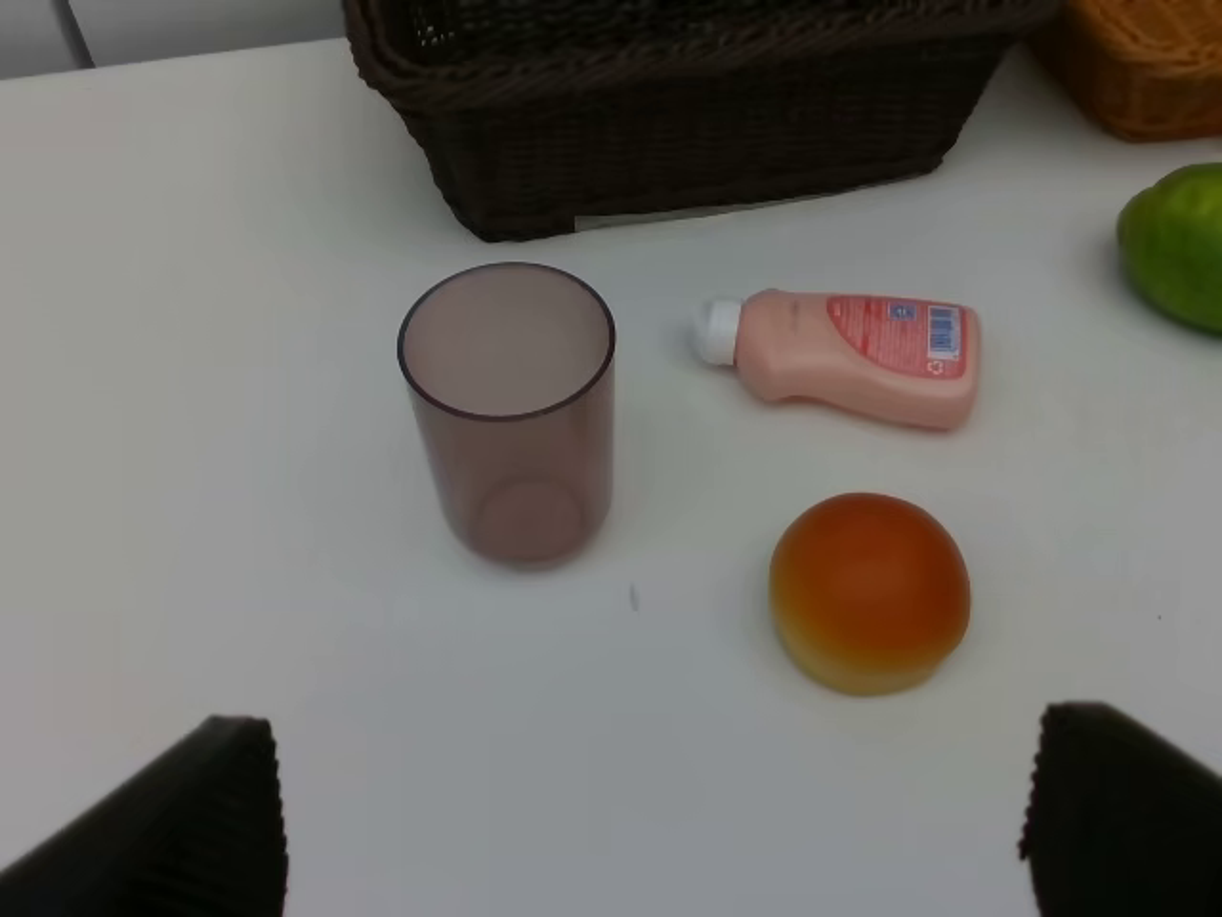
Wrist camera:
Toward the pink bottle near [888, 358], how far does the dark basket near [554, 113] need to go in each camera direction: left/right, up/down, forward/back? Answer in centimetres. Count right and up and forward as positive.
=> 13.0, -9.9, -1.5
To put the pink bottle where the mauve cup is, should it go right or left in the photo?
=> left
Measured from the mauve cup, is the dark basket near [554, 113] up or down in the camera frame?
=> up
